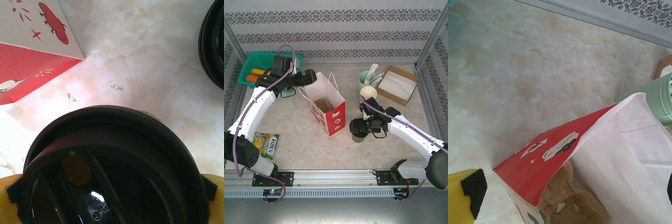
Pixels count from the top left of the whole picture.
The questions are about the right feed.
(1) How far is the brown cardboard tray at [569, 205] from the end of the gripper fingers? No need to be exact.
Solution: 30 centimeters
